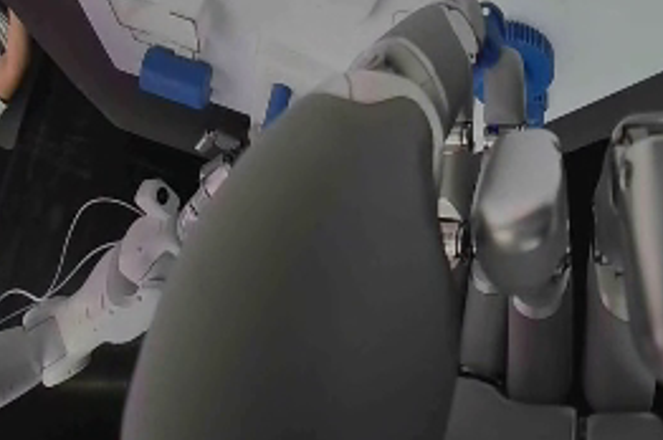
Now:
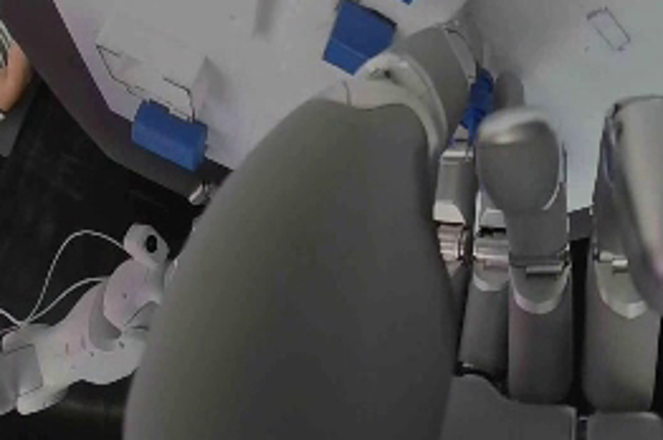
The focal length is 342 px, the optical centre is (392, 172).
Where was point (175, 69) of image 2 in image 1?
[181, 2]
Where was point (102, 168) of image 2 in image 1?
[108, 144]
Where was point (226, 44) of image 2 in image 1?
out of view
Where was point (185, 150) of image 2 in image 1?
[192, 90]
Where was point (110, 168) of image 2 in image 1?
[115, 142]
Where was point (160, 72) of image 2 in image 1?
[166, 7]
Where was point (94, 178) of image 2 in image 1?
[101, 155]
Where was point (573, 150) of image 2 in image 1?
[558, 42]
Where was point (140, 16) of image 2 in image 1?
out of view
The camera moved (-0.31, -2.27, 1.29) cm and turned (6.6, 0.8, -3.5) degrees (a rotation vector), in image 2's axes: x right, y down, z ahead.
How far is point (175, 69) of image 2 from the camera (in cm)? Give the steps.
Match in image 1: (181, 2)
Lens distortion: too large to triangulate
Depth by eye ≈ 16.8 cm
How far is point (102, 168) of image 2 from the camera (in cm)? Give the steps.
Match in image 1: (108, 144)
Lens distortion: too large to triangulate
Depth by eye ≈ 115.3 cm
